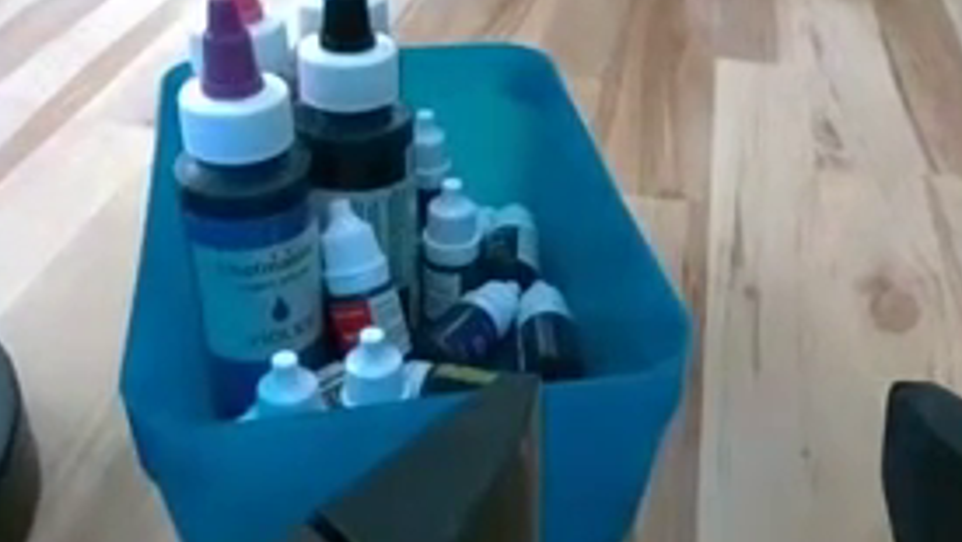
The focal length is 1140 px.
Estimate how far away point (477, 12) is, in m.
0.604
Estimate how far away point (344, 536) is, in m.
0.072
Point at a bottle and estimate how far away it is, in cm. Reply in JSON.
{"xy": [246, 166], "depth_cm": 27.4}
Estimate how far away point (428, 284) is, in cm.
33.7
